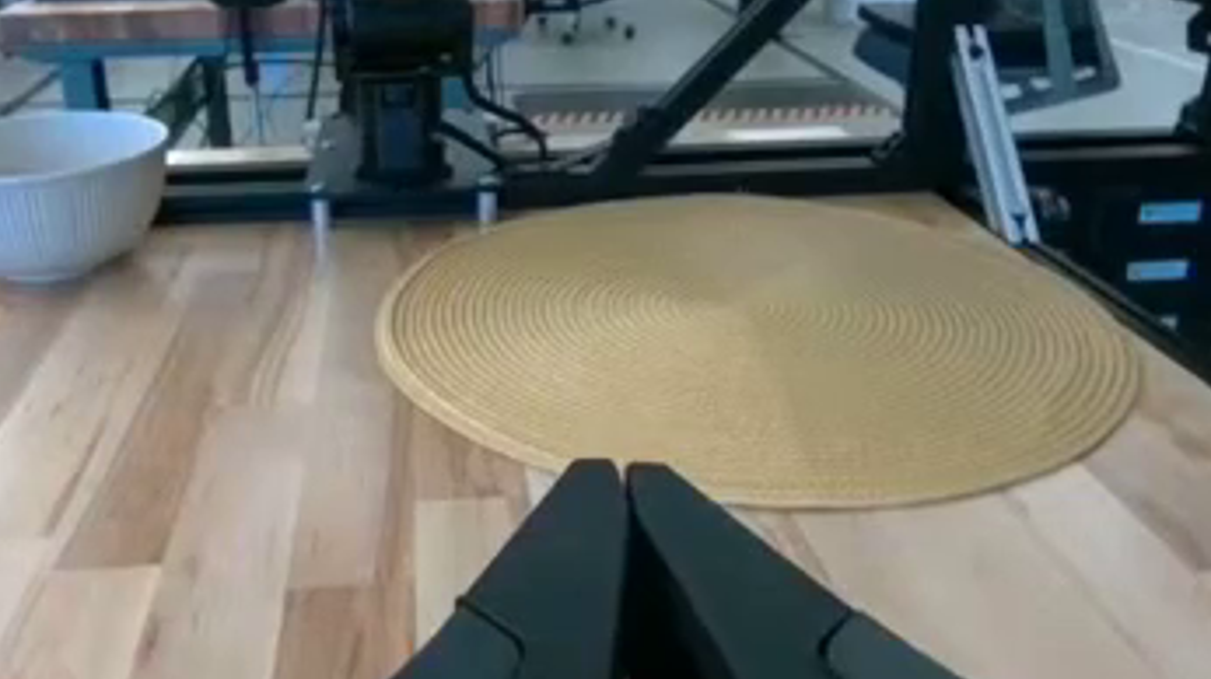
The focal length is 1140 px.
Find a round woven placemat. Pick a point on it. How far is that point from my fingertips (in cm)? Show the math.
Where the fingertips would meet: pixel (638, 525), depth ≈ 11.0 cm
Round woven placemat: pixel (810, 351), depth ≈ 55.5 cm
Ahead = object depth - fingertip depth = 55.5 - 11.0 = 44.5 cm
Right of the fingertips ≈ 12.5 cm
Down from the fingertips ≈ -0.7 cm
Straight-line distance = √(ahead² + right² + down²) = √(44.5² + 12.5² + (-0.7)²) = 46.2 cm
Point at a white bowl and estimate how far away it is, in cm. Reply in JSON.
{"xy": [29, 183], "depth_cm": 60.7}
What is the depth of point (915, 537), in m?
0.415
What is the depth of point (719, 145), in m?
0.831
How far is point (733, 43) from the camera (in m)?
0.747
